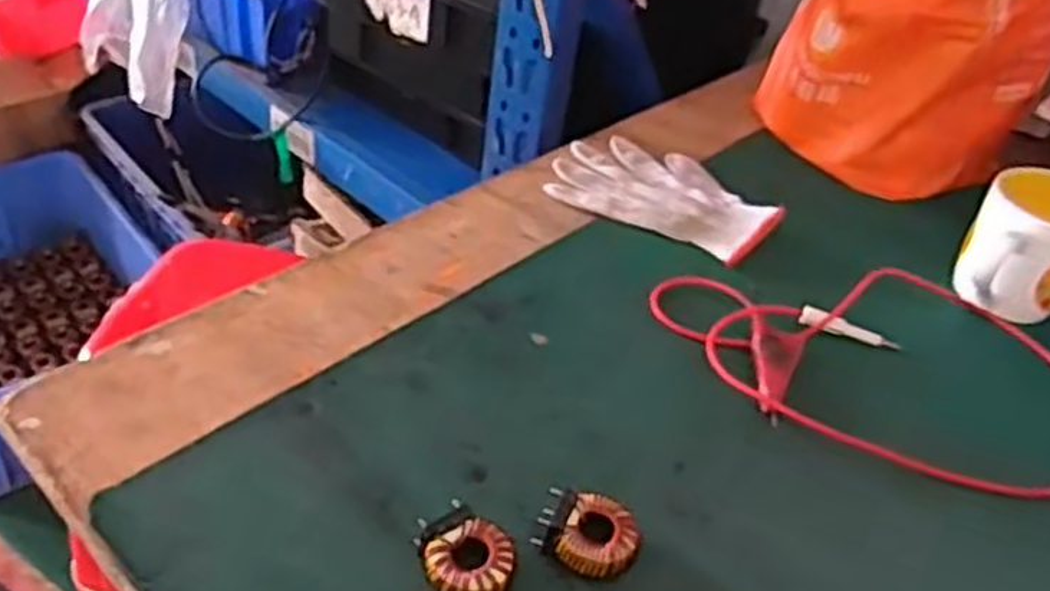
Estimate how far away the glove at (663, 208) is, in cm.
84.0
